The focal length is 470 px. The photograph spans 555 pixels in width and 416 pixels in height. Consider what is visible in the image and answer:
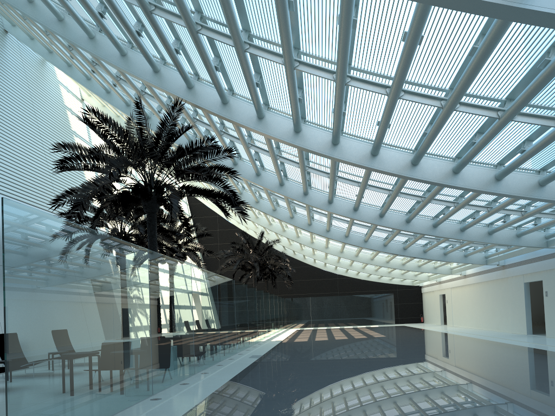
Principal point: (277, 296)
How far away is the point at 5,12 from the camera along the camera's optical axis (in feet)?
55.3

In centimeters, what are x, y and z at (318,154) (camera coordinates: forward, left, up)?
(1130, -98, 339)

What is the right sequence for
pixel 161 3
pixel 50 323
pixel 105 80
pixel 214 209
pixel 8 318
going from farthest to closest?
pixel 214 209
pixel 105 80
pixel 161 3
pixel 50 323
pixel 8 318

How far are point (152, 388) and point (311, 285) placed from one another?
112 feet

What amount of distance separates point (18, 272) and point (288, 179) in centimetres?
1370

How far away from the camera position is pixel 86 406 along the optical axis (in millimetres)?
6112

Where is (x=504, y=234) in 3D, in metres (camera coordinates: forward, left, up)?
(16.61, -7.99, 2.17)

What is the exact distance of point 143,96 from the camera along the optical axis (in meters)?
15.1

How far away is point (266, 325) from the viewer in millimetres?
26502

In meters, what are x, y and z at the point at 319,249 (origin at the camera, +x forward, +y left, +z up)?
(29.36, -2.61, 2.85)

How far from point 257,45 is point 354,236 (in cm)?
1543

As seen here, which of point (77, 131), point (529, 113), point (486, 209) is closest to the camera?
point (529, 113)

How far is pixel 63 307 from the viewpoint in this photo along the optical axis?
5678 mm

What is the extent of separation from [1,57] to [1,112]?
272cm

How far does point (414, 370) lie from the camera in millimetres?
10690

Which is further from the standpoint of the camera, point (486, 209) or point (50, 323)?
point (486, 209)

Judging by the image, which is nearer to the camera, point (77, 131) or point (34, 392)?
point (34, 392)

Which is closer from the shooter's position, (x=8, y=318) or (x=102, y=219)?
(x=8, y=318)

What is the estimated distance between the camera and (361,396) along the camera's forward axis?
777 centimetres

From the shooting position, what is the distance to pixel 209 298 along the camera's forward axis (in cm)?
1313

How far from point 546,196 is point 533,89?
460cm

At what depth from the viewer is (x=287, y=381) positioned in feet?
32.5

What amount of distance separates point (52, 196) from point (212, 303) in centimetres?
995
